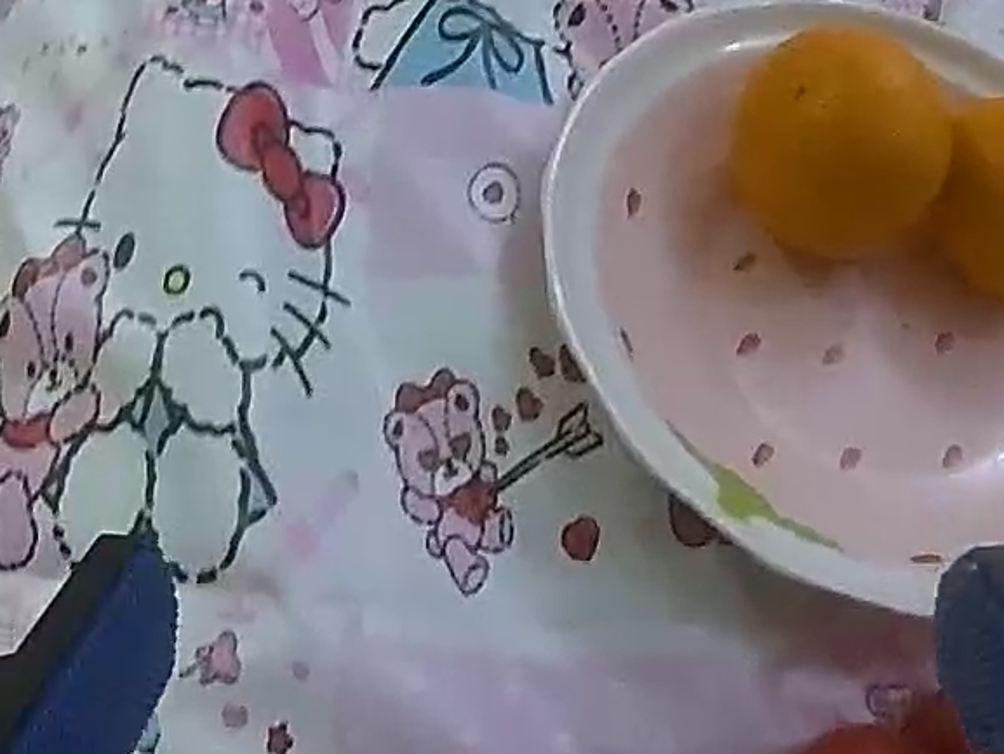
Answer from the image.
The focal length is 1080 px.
Question: Suppose the pink plate @ (869, 425) gets nudged to the right in the picture; would it end up more centred?
Answer: no

Question: If this photo were printed as a transparency, would the large round orange fruit @ (839, 143) appear on the left or right when viewed face-up?
Answer: right

